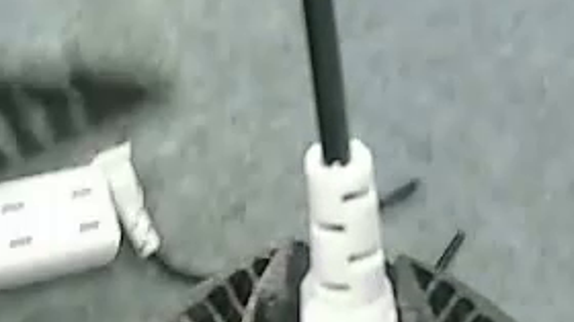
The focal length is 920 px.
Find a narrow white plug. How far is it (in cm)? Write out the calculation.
Location: (117, 161)
Edge pixels: (111, 150), (145, 257)
Apparent size = √((145 - 111)² + (257 - 150)²) = 112 px
Actual size ≈ 4.1 cm
Depth = focal length · actual size / apparent size = 920 · 4.1 / 112 = 33.7 cm
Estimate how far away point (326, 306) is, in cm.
11.4
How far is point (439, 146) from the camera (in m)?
0.418
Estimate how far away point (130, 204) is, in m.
0.329
